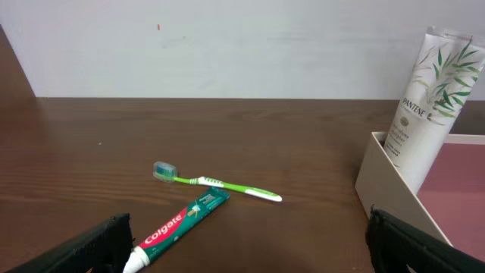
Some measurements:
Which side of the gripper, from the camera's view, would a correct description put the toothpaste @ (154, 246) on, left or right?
Left

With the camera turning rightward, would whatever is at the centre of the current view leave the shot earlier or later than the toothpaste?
Later

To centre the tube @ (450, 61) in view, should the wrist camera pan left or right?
Right

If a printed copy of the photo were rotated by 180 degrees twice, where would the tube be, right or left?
Right

